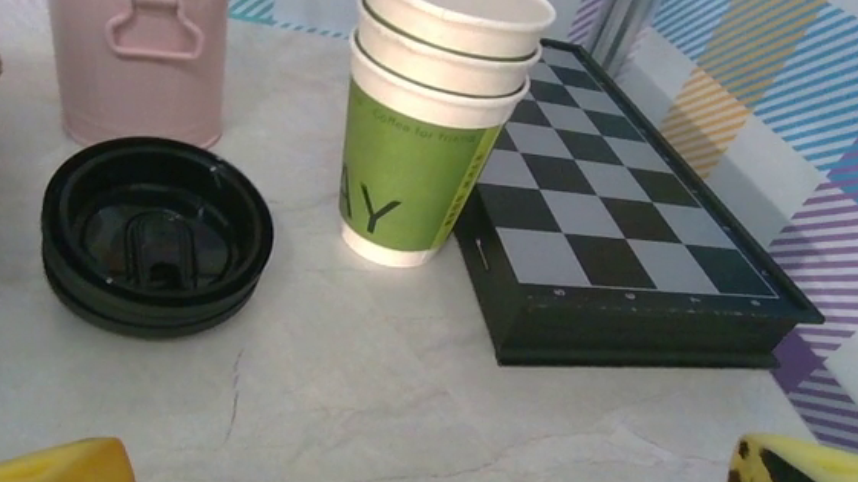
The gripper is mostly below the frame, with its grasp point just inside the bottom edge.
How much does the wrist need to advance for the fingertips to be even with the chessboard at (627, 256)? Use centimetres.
22.0 centimetres
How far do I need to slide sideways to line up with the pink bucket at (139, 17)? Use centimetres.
left by 14.1 centimetres
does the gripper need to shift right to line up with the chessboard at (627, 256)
yes
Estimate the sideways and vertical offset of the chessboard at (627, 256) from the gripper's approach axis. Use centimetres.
right by 10.9 centimetres, down by 7.9 centimetres
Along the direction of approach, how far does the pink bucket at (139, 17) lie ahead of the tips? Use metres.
0.242 metres
